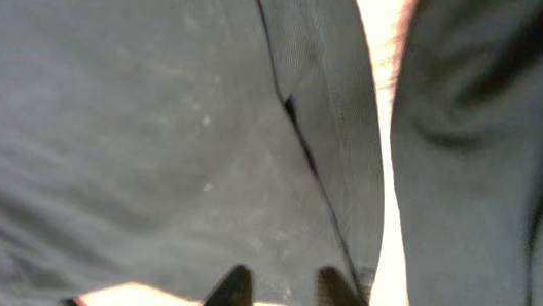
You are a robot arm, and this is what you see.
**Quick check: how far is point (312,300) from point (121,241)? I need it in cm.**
15.2

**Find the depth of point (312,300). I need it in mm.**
244

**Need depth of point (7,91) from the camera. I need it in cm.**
20.7

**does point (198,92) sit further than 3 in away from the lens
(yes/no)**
yes

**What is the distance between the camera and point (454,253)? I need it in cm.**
18.0

